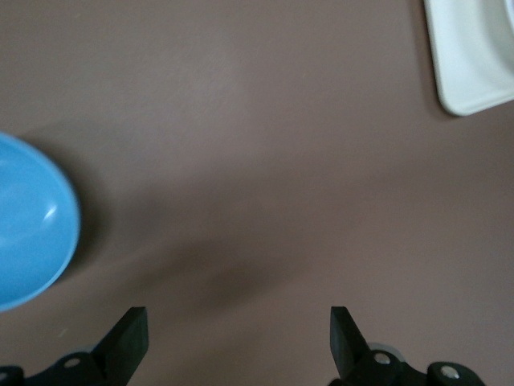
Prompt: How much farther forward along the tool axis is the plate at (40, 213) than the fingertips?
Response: 10.1 centimeters.

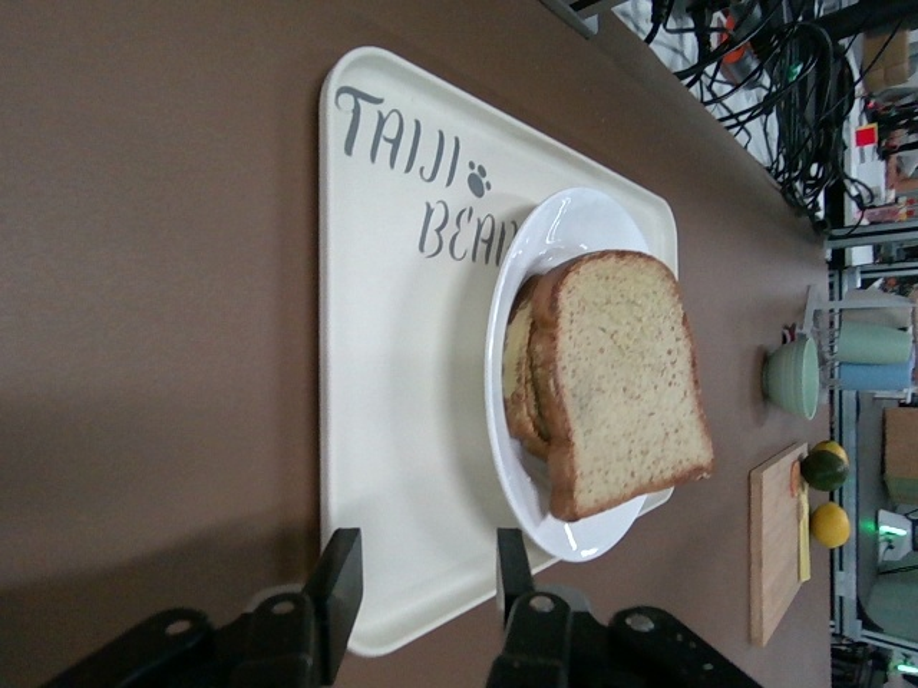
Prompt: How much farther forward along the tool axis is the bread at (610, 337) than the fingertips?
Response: 14.9 centimeters.

